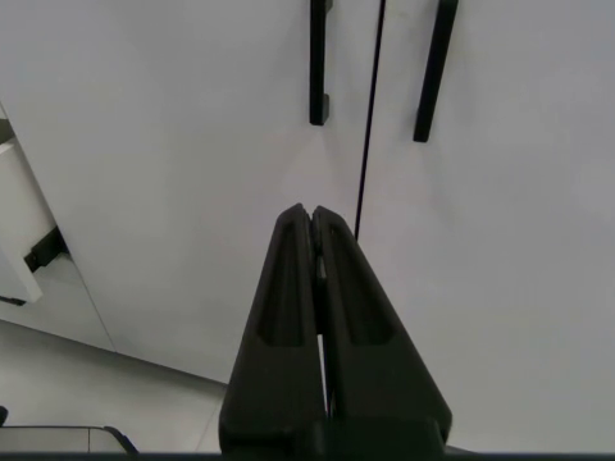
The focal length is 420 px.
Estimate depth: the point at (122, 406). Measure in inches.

28.9 inches

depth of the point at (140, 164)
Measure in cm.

42.8 centimetres

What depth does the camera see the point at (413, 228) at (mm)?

381 millimetres

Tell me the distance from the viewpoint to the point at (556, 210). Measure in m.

0.335 metres

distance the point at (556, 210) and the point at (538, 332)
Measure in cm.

13.9 centimetres

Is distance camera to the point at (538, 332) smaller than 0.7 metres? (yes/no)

Yes

